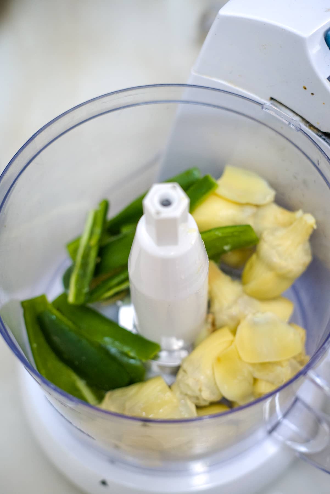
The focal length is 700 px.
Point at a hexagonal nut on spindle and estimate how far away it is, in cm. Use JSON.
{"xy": [165, 213], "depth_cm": 29.4}
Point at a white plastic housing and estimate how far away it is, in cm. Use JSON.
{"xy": [168, 269], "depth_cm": 32.3}
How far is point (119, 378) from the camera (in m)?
0.388
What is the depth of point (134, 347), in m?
0.393
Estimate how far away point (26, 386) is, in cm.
40.8
